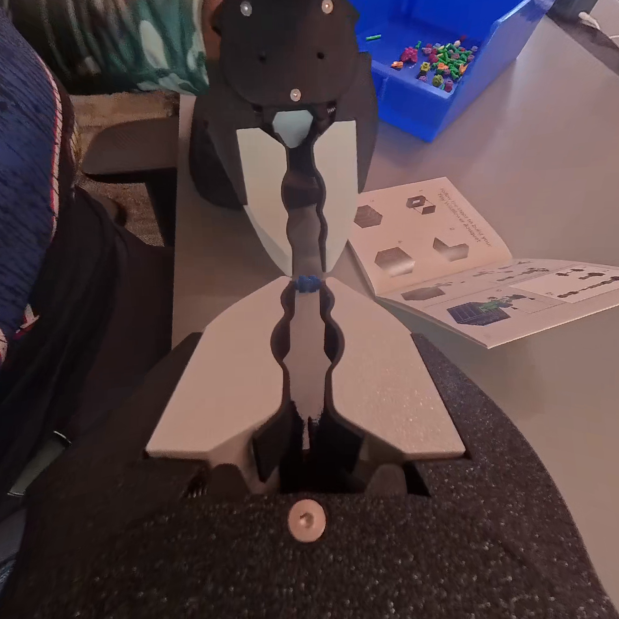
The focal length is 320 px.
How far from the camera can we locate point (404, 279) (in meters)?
0.229

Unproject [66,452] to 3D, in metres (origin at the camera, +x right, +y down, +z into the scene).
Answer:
(-0.134, 0.079, 0.179)

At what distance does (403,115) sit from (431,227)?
13.0 cm

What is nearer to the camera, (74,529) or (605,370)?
(74,529)

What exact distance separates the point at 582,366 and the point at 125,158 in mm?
453

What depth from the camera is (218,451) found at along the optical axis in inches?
2.55

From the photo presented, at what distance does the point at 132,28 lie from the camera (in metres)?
0.216

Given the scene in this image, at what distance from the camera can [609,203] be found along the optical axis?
0.288 metres

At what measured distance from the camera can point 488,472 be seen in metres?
0.061

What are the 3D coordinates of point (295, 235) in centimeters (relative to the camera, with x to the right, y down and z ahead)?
(-1.1, -5.8, 24.8)

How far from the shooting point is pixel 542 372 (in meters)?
0.205

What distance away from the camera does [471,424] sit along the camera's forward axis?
70 mm

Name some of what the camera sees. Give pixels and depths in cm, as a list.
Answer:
- table [548, 176]: 30.2 cm
- instruction booklet [467, 250]: 24.5 cm
- blue bin [446, 119]: 29.5 cm

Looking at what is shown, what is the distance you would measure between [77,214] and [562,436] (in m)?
0.336

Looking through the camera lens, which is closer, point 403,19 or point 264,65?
point 264,65

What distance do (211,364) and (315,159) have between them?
0.146m

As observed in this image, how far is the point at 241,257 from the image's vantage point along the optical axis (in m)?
0.235
